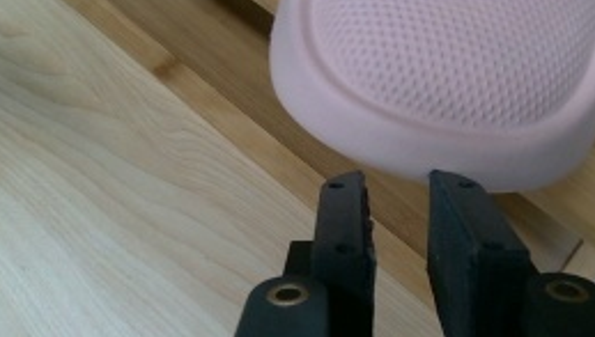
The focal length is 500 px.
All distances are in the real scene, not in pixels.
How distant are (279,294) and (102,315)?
27.4 cm

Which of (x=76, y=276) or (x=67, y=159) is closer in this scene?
(x=76, y=276)

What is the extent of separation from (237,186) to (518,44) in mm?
230

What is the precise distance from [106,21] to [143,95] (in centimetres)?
7.2

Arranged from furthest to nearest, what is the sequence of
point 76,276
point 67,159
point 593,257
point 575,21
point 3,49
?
point 3,49, point 67,159, point 76,276, point 593,257, point 575,21

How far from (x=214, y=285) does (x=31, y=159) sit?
15.7 cm

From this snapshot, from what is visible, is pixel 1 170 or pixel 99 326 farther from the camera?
pixel 1 170

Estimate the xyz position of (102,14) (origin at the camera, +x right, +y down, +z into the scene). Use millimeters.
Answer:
(-146, -117, 398)

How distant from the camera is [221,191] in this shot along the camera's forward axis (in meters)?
0.339

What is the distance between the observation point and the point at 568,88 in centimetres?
13.4

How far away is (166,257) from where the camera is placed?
0.324 meters

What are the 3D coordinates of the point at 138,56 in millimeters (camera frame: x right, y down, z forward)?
(-114, -82, 382)

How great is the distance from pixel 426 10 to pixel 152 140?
0.830 feet

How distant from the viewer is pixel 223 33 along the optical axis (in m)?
0.385

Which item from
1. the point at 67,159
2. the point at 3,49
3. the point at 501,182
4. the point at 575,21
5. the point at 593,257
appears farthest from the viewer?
the point at 3,49

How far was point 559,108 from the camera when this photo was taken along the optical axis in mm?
133

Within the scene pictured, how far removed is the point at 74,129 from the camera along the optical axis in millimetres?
366

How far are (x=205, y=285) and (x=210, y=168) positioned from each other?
7.8cm

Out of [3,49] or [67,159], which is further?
[3,49]

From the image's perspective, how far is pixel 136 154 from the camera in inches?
13.95

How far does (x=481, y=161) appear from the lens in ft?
0.389

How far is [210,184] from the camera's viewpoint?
34.1 cm

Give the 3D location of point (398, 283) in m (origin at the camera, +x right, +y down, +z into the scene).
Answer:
(0.063, 0.072, 0.305)
